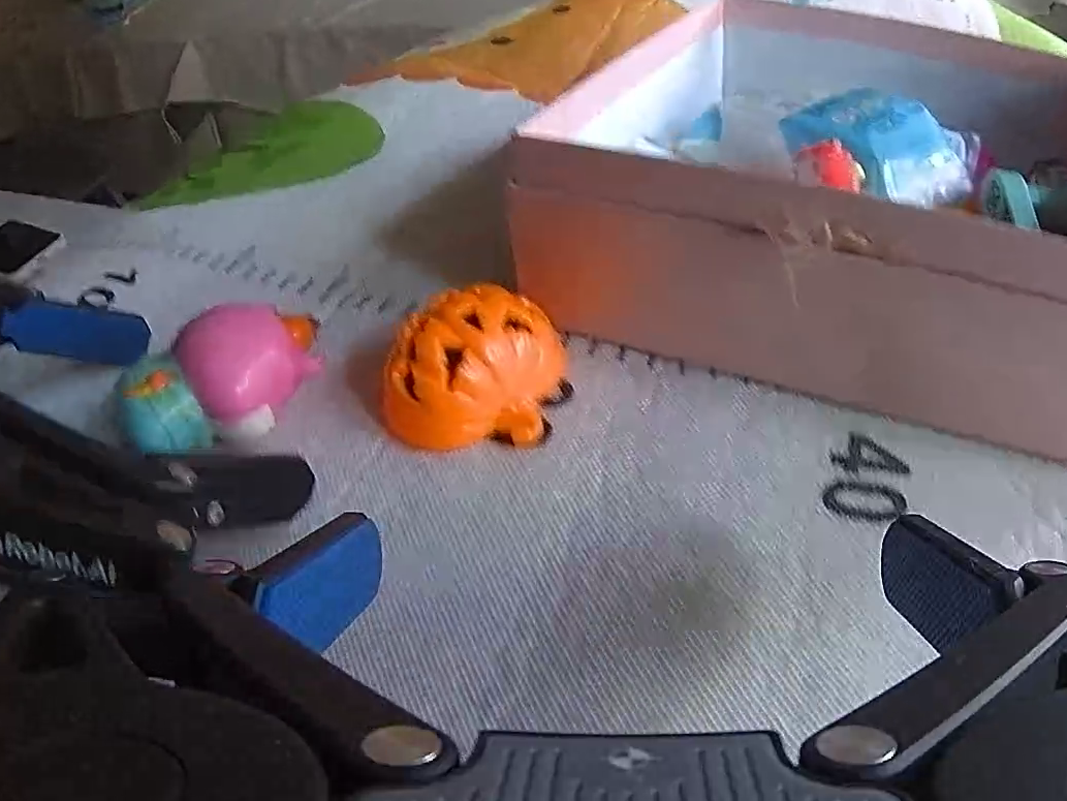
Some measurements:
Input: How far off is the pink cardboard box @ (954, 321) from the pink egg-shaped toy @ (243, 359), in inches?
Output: I'd say 7.8 in.
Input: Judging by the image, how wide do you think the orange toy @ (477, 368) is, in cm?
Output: roughly 5.3 cm
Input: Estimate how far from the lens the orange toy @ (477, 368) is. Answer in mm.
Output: About 207 mm from the camera.
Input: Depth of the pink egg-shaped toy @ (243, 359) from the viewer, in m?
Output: Estimated at 0.205 m.
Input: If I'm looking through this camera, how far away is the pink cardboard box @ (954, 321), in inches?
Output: 7.4 in or so.
